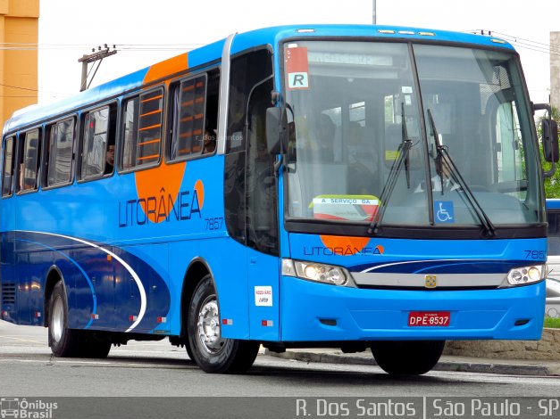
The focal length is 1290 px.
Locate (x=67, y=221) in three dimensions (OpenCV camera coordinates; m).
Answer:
(-2.95, 0.17, 17.98)

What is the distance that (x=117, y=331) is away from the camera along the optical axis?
16357mm

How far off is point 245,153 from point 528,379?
4.79 meters

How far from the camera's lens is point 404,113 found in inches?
492

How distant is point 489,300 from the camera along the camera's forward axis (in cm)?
1242

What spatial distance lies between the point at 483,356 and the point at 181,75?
681 centimetres

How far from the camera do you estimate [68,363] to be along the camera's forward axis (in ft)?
53.9

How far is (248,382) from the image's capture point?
12.6 metres

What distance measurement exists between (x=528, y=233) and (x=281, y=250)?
8.12 feet

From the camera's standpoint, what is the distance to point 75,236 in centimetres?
1765

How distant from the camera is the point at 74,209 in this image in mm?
17669

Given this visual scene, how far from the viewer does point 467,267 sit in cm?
1235

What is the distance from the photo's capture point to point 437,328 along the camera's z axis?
40.2ft

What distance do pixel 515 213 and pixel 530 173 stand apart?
479mm

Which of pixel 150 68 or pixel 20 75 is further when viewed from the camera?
pixel 20 75

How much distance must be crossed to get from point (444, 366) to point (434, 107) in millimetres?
6138

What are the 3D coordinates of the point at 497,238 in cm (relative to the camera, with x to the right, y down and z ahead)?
(210, 28, 1249)

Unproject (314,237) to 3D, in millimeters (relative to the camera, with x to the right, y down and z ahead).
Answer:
(323, 261, 12016)

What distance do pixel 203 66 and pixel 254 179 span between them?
6.53 ft

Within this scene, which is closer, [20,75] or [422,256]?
[422,256]

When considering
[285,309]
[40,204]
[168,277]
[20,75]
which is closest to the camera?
[285,309]

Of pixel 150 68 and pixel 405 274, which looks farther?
pixel 150 68

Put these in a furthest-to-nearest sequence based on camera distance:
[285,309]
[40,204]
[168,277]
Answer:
[40,204] > [168,277] > [285,309]
